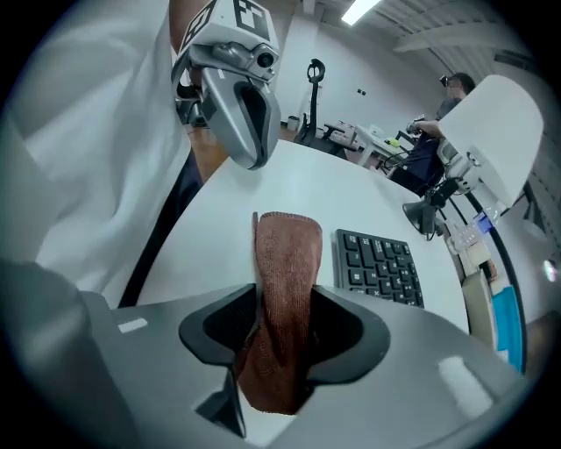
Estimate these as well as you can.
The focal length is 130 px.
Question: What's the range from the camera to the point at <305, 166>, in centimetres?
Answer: approx. 25.4 cm

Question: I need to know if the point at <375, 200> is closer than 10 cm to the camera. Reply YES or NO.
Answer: NO

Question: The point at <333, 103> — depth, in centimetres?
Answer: approx. 219.2 cm

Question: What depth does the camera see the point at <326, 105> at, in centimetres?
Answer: approx. 226.6 cm

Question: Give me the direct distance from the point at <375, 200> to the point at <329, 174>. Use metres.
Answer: approx. 0.113 m

